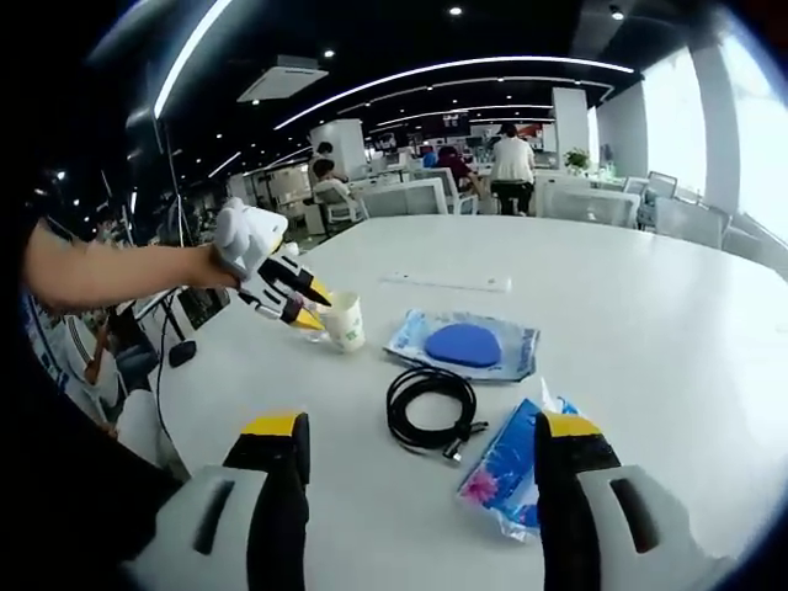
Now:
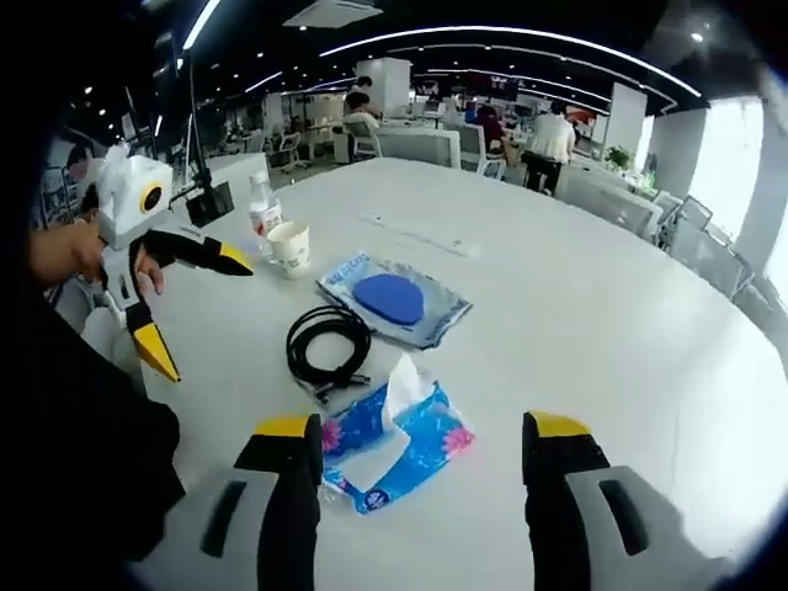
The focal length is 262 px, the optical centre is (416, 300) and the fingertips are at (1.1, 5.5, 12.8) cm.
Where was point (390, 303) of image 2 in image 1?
[468, 350]
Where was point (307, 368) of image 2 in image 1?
[420, 433]
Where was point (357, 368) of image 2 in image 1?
[472, 418]
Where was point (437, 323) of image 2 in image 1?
[521, 353]
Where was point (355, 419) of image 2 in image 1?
[502, 463]
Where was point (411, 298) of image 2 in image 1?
[485, 340]
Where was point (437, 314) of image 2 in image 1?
[514, 347]
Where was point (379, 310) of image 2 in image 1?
[460, 360]
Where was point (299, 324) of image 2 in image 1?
[391, 395]
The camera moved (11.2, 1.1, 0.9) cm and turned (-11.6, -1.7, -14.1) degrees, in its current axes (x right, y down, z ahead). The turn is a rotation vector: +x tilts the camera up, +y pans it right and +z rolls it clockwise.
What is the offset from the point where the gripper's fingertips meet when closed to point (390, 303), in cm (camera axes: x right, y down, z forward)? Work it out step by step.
Match in image 1: (468, 350)
Lens distortion: small
Corrected for the turn = (468, 350) rotated by (11.6, 1.7, 14.1) degrees = (468, 309)
Disparity in x = 468 - 390 = 78 px
Pixels from centre = 468 - 416 = 52 px
Depth = (focal length * move right - pixels from centre * move ahead) / disparity = (262 * 11.2 - 52 * 0.9) / 78 = (2934.4 - 46.8) / 78 = 2887.6 / 78 = 37.0 cm
Right of the camera = (x - centre x) * depth / focal length = (390 - 416) * 37.0 / 262 = -3.7 cm
Down from the camera = (y - centre y) * depth / focal length = (303 - 300) * 37.0 / 262 = 0.4 cm
Offset = (right, down, depth) - fingertips = (-3.7, 0.4, 37.0) - (1.1, 5.5, 12.8) = (-4.8, -5.1, 24.2) cm
Is that point where the fingertips would close? no
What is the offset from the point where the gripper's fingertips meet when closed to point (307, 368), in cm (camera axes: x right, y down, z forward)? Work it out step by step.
Match in image 1: (420, 433)
Lens distortion: too large to triangulate
Estimated depth: about 27.4 cm
Right of the camera: about -12.5 cm
Down from the camera: about 7.8 cm
Offset = (right, down, depth) - fingertips = (-12.5, 7.8, 27.4) - (1.1, 5.5, 12.8) = (-13.6, 2.3, 14.6) cm
Is that point where the fingertips would close? no
